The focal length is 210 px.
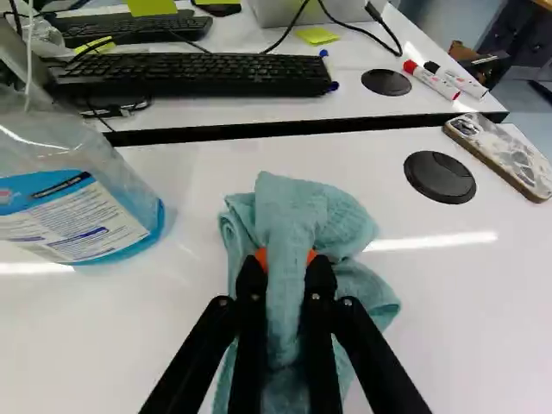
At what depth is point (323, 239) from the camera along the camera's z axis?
0.165 m

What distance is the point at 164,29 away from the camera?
43.1 cm

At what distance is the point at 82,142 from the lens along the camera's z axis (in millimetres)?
129

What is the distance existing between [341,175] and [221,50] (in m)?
0.392

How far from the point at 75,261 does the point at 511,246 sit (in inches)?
17.08

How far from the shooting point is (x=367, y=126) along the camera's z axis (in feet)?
1.073

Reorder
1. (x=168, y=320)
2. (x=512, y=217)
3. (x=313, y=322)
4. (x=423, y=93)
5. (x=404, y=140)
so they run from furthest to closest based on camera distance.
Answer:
(x=423, y=93), (x=404, y=140), (x=512, y=217), (x=168, y=320), (x=313, y=322)

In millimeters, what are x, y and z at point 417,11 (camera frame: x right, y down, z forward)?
(1074, -1637, 1598)

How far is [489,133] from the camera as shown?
0.982ft

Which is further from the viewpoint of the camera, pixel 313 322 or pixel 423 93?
pixel 423 93

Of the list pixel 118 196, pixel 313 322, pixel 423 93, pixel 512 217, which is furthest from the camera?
pixel 423 93

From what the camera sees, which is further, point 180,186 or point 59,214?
point 180,186

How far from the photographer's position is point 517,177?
0.257m

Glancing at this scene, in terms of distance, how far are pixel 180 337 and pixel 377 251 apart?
19.9 centimetres

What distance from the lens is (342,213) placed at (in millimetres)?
167

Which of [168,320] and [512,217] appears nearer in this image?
[168,320]

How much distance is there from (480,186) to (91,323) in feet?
1.464

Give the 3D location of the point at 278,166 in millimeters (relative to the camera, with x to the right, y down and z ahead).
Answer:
(-7, -64, 272)

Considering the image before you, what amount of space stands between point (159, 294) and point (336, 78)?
0.432 metres

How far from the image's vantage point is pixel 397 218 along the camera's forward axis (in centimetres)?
23.5

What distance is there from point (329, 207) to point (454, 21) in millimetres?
2454

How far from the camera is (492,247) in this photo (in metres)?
0.218

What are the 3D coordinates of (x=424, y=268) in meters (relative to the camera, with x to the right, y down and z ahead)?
(0.142, 0.054, 0.206)
